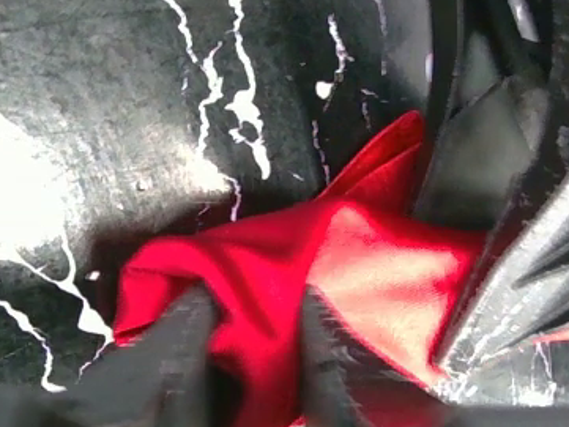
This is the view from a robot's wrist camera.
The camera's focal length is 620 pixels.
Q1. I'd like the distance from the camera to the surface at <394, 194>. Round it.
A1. 8 inches

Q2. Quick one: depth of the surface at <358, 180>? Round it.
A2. 8 inches

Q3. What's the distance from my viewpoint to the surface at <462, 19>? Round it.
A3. 7 inches

